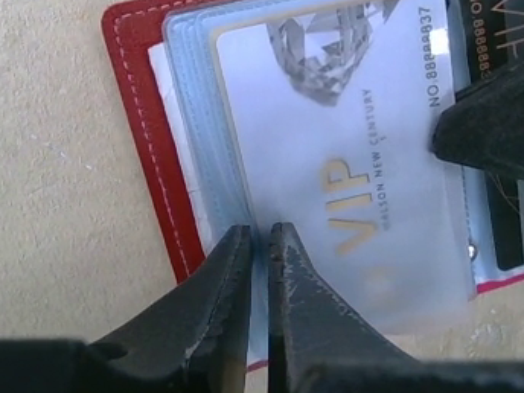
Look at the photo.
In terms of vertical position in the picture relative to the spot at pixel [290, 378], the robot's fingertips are further up.
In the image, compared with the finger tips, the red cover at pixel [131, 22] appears higher.
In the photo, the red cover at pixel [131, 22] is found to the left of the gripper.
